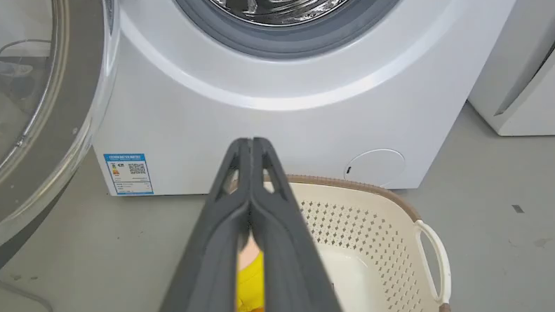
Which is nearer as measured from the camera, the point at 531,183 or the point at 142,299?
the point at 142,299

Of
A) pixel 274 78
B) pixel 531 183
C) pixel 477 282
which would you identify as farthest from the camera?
pixel 531 183

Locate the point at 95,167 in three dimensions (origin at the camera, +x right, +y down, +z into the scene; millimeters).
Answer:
(-404, 26, 731)

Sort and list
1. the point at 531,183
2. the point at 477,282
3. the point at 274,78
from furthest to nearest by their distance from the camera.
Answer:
the point at 531,183 → the point at 477,282 → the point at 274,78

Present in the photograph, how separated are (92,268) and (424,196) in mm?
656

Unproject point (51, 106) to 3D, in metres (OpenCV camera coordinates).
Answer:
(-0.209, -0.045, 0.298)

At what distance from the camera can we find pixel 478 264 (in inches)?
25.16

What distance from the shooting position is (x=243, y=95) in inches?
20.72

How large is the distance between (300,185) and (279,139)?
86 millimetres

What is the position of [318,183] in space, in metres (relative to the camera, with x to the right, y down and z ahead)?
(0.062, 0.043, 0.550)

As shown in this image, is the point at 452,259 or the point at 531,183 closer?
the point at 452,259

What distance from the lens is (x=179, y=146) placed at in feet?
1.87

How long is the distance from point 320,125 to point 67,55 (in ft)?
1.25

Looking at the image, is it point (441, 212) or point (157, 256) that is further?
point (441, 212)

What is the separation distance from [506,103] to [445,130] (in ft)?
1.27

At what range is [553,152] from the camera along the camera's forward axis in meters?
0.87

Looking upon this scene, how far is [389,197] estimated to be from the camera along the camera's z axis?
53.4 centimetres

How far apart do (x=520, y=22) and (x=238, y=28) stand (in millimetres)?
709

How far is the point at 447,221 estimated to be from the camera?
27.77 inches

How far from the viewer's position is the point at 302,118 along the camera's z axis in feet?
1.81

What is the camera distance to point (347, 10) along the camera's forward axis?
0.47 m

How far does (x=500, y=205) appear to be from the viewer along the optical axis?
74.4 centimetres

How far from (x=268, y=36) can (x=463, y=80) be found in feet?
1.02
